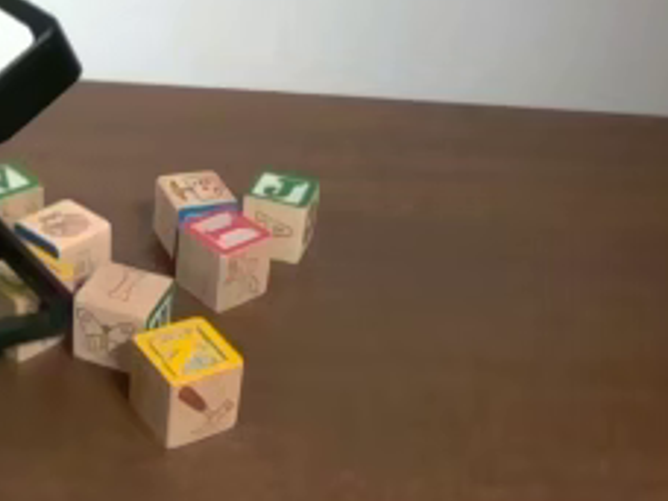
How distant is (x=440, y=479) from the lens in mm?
352

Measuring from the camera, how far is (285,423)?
14.23 inches

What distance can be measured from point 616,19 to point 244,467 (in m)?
0.421

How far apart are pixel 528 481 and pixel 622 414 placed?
0.204 feet

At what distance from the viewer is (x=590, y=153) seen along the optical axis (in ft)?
1.994

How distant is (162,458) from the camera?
0.333 metres

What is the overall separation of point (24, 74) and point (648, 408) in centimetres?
27.2

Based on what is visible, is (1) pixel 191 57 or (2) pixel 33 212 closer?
(2) pixel 33 212

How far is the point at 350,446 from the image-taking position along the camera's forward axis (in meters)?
0.357

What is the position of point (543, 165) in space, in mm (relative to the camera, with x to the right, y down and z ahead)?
(116, -50, 586)

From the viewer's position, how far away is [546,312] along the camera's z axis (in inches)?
17.82

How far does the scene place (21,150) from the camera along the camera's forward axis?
1.672ft

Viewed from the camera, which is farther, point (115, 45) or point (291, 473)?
point (115, 45)

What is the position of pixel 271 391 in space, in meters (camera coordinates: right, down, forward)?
(-0.026, 0.054, 0.374)

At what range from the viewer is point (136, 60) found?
60.0cm

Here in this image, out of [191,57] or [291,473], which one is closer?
[291,473]

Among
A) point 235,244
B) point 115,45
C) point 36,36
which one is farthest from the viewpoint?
point 115,45

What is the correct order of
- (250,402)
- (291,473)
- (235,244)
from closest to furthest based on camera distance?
1. (291,473)
2. (250,402)
3. (235,244)

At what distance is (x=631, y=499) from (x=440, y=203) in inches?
7.97

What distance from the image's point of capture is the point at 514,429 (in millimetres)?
382

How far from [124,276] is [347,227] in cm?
15.1

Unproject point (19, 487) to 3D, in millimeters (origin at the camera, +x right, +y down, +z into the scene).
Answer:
(-106, 80, 310)

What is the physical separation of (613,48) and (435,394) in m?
0.342
